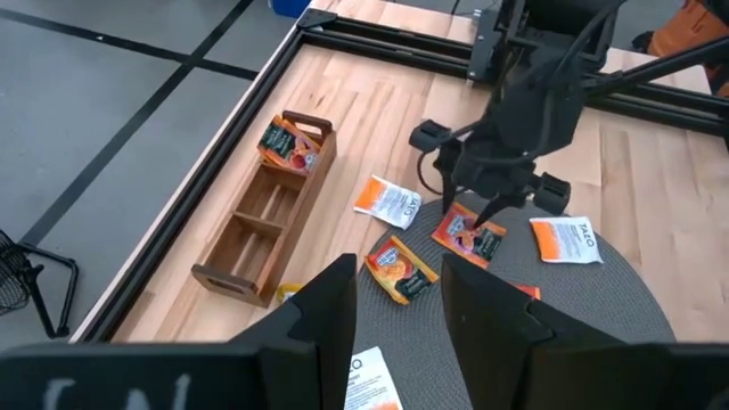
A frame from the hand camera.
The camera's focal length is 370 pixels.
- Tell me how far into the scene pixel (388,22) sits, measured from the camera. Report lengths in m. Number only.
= 0.712
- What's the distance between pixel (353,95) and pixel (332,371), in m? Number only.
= 0.580
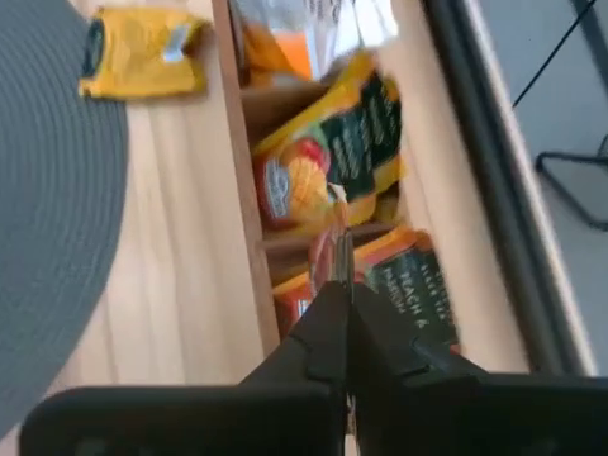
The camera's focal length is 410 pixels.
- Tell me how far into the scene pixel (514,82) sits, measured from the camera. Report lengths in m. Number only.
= 1.234
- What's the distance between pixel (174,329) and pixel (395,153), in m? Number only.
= 0.146
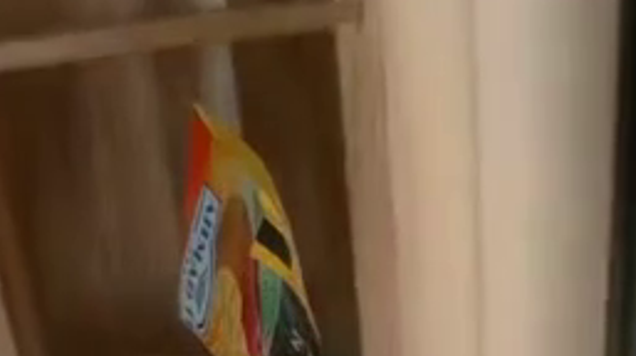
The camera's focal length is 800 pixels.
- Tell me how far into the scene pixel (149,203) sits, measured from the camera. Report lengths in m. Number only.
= 0.177
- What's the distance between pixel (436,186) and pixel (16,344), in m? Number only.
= 0.104
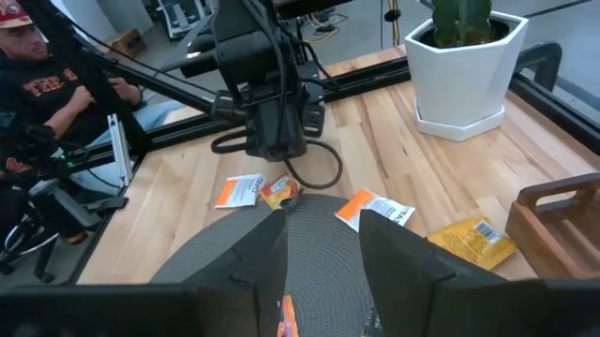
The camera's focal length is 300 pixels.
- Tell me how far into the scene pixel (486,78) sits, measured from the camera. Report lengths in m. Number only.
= 0.379
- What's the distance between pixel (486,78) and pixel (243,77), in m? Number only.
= 0.301
